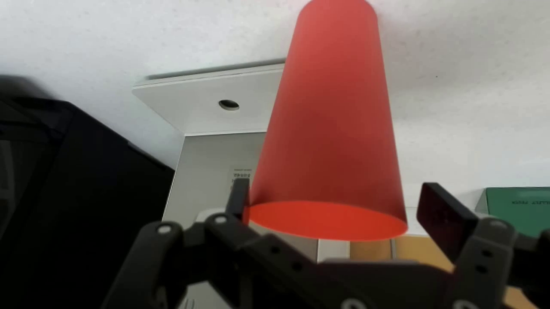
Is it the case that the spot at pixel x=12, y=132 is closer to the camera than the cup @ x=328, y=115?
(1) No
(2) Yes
1
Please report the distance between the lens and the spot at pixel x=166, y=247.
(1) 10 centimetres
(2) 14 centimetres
1
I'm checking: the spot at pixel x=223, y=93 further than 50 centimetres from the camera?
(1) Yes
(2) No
2
